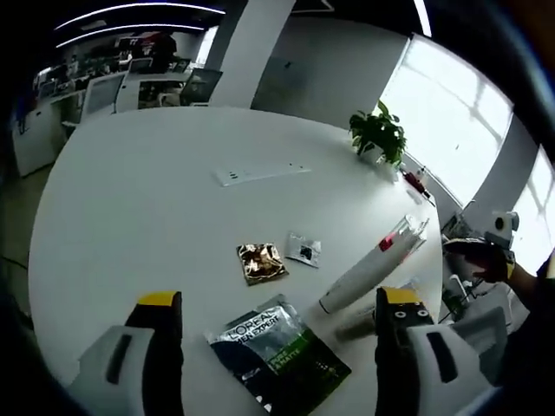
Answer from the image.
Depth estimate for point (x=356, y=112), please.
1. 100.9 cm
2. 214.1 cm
2
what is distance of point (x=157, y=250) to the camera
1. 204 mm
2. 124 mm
1
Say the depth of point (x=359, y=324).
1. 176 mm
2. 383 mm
1
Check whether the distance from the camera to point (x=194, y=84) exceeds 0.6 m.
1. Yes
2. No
1
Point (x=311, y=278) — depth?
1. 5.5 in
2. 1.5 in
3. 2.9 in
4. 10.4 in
4
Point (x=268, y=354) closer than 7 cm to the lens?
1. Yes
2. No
2
